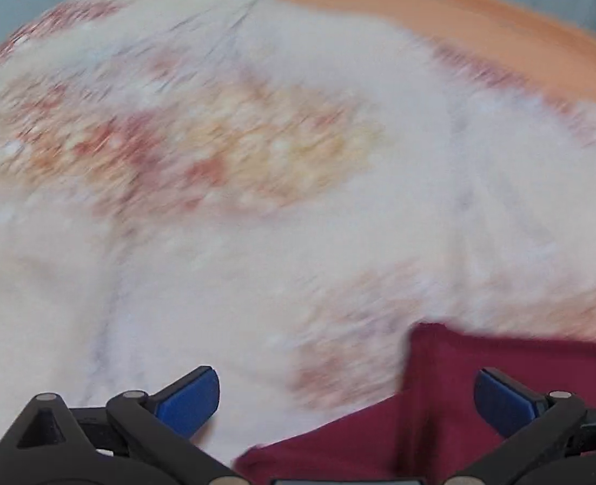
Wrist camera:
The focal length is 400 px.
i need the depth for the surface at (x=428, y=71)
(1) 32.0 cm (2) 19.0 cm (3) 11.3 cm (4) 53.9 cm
(1) 32.0 cm
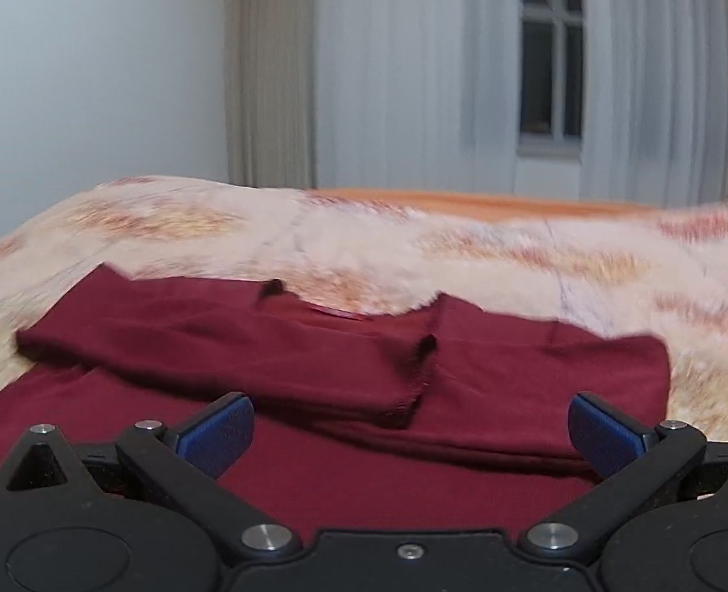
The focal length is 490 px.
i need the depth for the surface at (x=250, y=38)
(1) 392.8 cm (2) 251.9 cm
(2) 251.9 cm
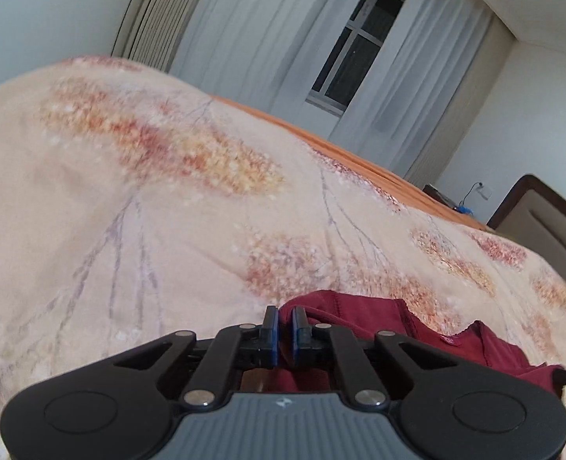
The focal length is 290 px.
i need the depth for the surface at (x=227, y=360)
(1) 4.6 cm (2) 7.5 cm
(2) 7.5 cm
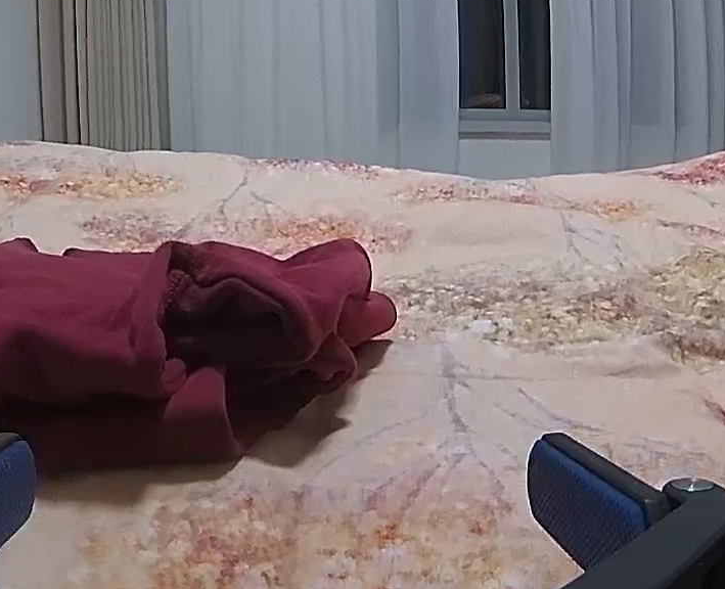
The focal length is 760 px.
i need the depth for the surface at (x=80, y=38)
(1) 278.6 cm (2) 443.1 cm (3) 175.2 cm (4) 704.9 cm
(1) 278.6 cm
